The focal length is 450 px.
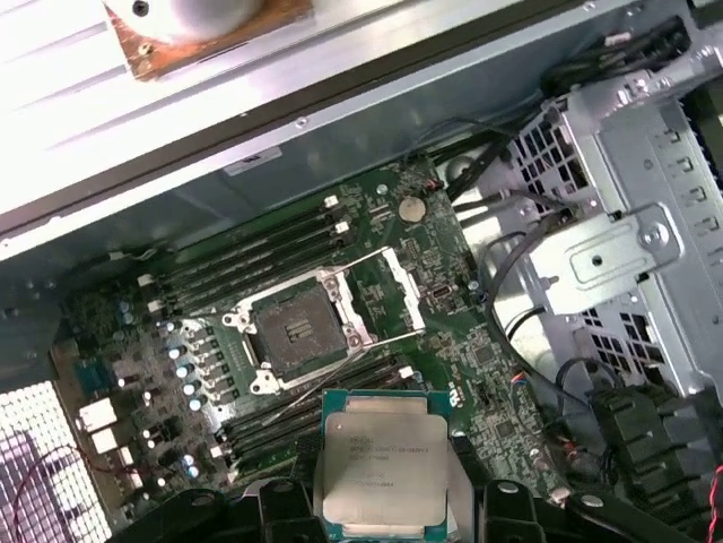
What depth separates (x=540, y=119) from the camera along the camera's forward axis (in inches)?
11.57

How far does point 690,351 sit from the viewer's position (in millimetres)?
260

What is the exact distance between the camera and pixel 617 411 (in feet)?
0.874

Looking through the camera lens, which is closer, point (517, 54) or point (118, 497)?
point (517, 54)

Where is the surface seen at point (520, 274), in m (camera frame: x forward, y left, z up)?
(0.357, -0.128, 0.001)

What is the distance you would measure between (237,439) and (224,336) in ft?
0.252

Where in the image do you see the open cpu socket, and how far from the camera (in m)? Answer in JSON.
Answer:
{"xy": [297, 328], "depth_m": 0.337}

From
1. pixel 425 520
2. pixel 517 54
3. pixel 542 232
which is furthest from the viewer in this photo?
pixel 542 232

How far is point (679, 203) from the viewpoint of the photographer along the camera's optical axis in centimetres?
26.2

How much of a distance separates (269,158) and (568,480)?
0.316 metres

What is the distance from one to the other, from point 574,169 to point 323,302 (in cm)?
19.2

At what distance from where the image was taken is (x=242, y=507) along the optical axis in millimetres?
106

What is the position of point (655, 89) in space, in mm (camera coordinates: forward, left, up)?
(239, -160, 100)

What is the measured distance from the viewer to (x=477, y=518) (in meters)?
0.113

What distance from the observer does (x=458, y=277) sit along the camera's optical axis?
1.123 ft

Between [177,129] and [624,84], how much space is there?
32.0cm

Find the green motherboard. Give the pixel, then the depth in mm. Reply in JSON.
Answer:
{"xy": [452, 338], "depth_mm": 341}

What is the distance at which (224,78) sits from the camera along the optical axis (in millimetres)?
368

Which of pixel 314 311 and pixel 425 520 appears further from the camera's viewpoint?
pixel 314 311
